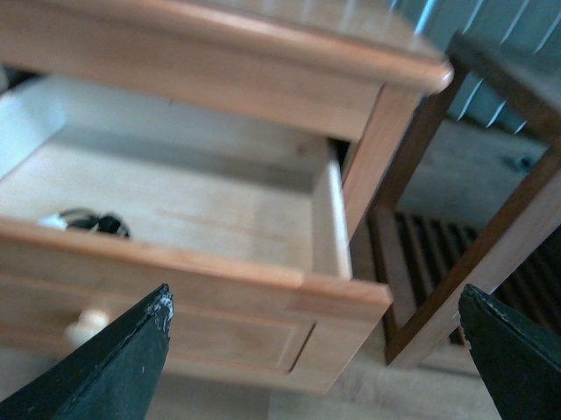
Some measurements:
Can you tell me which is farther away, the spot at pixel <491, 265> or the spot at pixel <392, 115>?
The spot at pixel <491, 265>

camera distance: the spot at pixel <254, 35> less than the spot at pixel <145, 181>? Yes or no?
Yes

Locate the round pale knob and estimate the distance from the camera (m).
<84, 326>, 0.223m

